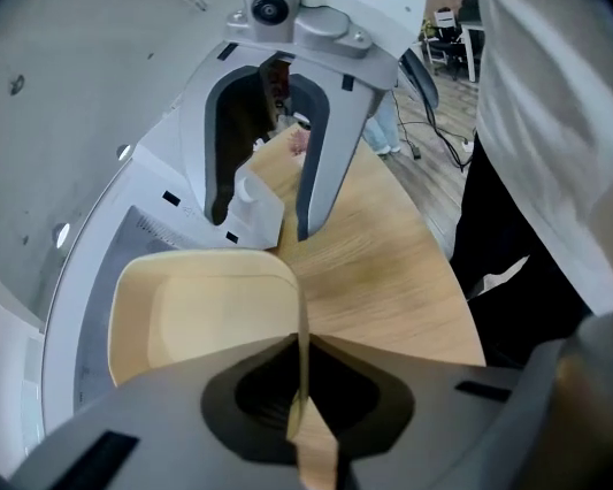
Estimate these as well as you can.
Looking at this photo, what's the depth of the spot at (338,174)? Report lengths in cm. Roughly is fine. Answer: Approximately 8cm
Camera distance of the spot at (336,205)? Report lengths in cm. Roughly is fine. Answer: Approximately 29cm
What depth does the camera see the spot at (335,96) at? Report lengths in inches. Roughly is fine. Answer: Approximately 3in
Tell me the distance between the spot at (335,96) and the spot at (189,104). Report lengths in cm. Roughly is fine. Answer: Approximately 8cm
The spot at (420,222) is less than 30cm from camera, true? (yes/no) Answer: Yes
